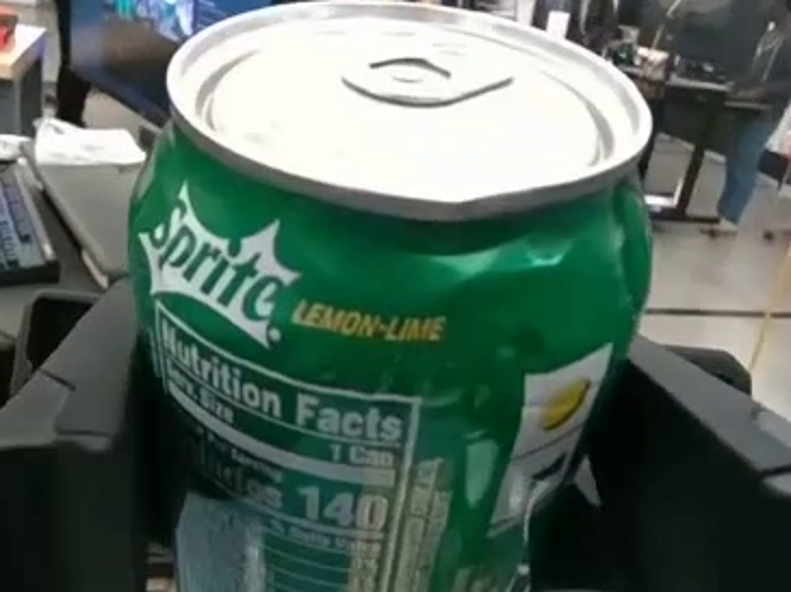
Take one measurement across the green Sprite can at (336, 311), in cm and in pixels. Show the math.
Actual size ≈ 5.4 cm
Edge pixels: (141, 311), (640, 311)
Apparent size = 640 − 141 = 499 px
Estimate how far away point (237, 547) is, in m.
0.083
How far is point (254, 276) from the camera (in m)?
0.066
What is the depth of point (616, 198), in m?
0.073
